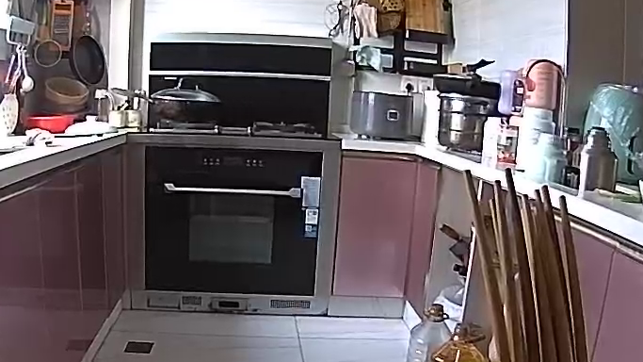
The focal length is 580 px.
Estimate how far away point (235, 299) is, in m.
2.60
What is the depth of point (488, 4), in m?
2.29
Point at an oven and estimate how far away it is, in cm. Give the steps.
Position in the image: (240, 216)
Edge pixels: (142, 220), (334, 227)
Size in the image = sqrt((334 - 142)^2 + (227 - 220)^2) = 192 px
Actual size ≈ 83.3 cm
Distance from the camera = focal length * actual size / size in the image = 580 * 83.3 / 192 = 251.6 cm
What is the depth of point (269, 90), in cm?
273.0
